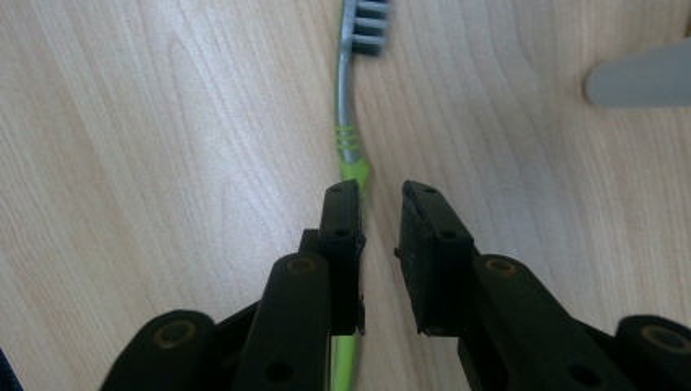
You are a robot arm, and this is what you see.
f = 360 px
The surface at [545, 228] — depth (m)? 0.148
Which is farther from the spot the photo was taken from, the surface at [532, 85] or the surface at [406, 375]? surface at [406, 375]
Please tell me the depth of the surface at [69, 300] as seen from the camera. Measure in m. 0.155
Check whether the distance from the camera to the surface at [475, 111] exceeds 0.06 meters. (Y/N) Y
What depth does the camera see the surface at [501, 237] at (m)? 0.149
